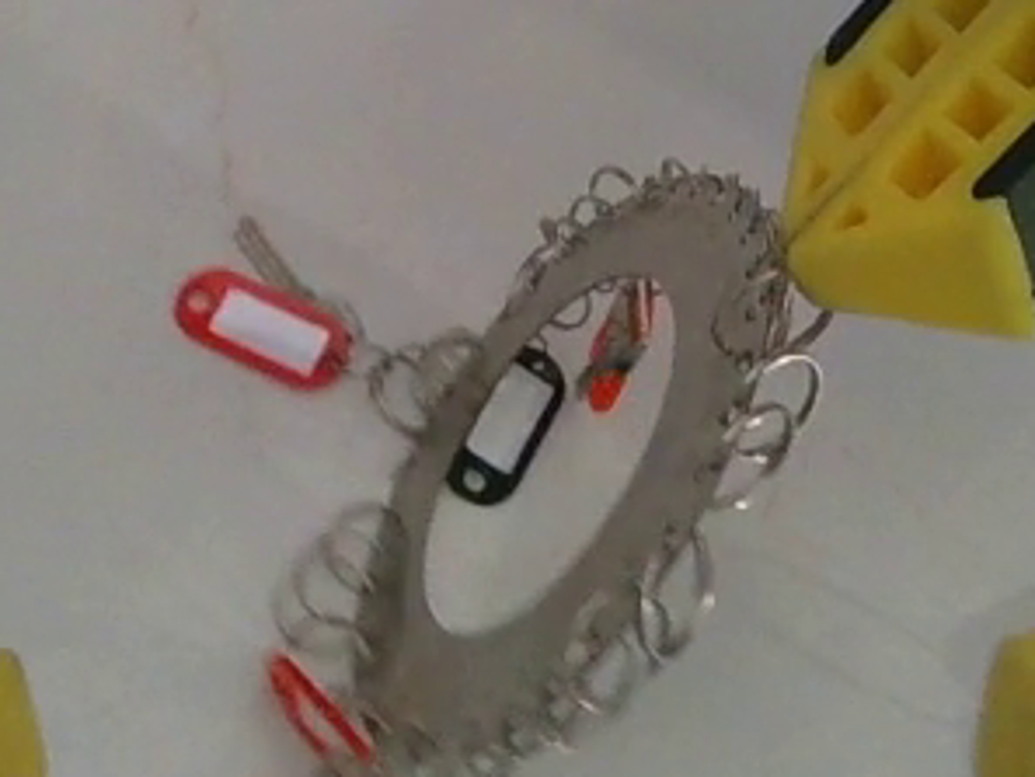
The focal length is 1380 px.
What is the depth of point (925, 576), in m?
0.38
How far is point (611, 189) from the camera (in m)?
0.43
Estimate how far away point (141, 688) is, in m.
0.31
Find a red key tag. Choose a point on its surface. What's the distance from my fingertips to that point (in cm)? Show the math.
Where the fingertips would meet: pixel (505, 710), depth ≈ 9.4 cm
Red key tag: pixel (238, 315), depth ≈ 36.7 cm
Forward = object depth - fingertip depth = 36.7 - 9.4 = 27.3 cm
Right of the fingertips ≈ -6.7 cm
Down from the fingertips ≈ -0.4 cm
Total distance = sqrt(forward^2 + right^2 + down^2) = sqrt(27.3^2 + (-6.7)^2 + (-0.4)^2) = 28.1 cm
